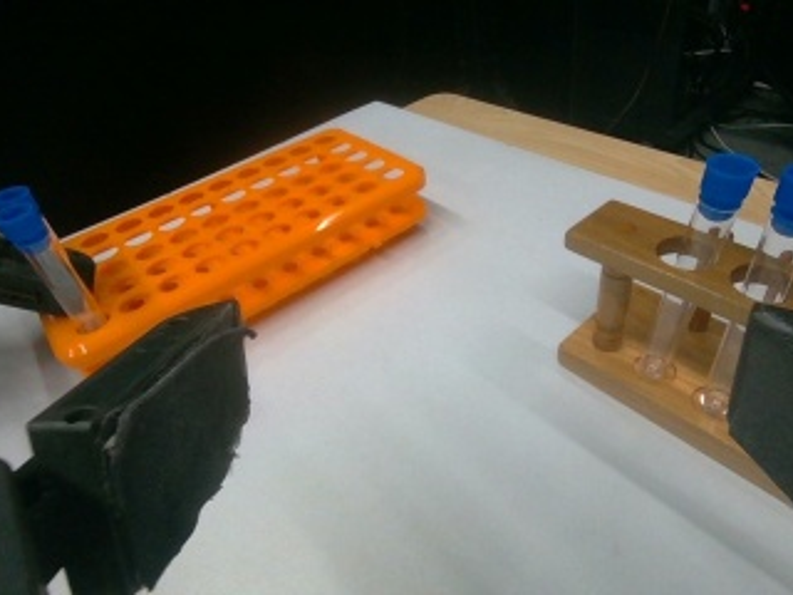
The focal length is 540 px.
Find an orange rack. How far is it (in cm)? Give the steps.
Pixel: (246, 236)
Endpoints: (45, 327), (417, 168)
Apparent size = √((417 − 45)² + (327 − 168)²) = 405 px
Actual size ≈ 23.9 cm
Distance from the camera = focal length × actual size / apparent size = 540 × 23.9 / 405 = 31.9 cm
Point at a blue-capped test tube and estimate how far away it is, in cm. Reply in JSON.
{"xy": [729, 169], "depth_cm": 18.0}
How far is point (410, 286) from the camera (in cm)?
35.3
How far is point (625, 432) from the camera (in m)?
0.251
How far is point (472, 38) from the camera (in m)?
1.495
